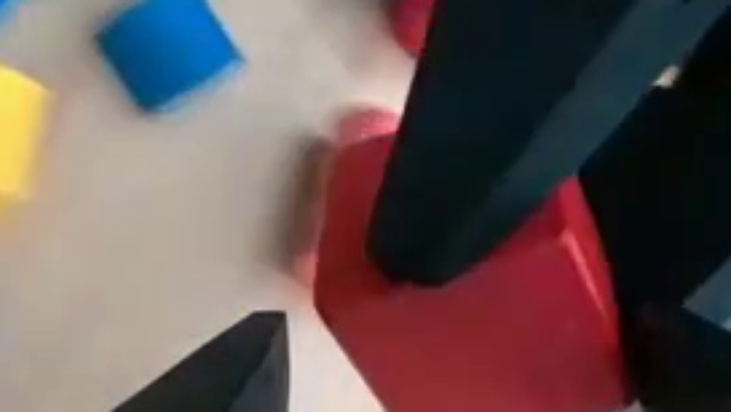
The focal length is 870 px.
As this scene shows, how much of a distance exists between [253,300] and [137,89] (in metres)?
0.07

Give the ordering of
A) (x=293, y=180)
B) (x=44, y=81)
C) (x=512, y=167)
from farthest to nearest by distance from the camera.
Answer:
(x=293, y=180) → (x=44, y=81) → (x=512, y=167)

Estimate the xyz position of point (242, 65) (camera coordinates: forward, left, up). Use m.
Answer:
(0.293, 0.042, 0.048)

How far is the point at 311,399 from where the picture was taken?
0.27 metres

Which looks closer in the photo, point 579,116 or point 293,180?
point 579,116

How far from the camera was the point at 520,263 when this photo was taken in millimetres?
89

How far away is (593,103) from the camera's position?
3.59 inches

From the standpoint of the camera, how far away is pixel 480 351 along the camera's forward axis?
0.10 metres

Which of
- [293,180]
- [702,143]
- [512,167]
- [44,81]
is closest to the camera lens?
[512,167]

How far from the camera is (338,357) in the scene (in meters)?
0.28

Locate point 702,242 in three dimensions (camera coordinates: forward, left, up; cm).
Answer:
(12.4, -4.8, -0.5)

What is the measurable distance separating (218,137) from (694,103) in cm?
16.5

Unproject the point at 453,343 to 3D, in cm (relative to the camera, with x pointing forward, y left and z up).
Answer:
(9.7, -1.0, -1.5)

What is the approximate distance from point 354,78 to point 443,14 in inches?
9.07

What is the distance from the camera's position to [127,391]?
0.23 m

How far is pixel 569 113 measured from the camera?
3.54 inches

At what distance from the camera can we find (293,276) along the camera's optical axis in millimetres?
281

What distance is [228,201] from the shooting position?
271 mm

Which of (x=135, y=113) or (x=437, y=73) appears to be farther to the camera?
(x=135, y=113)

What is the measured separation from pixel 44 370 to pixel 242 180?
90 mm

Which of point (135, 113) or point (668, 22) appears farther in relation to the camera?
point (135, 113)

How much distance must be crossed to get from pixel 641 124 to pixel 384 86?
8.04 inches
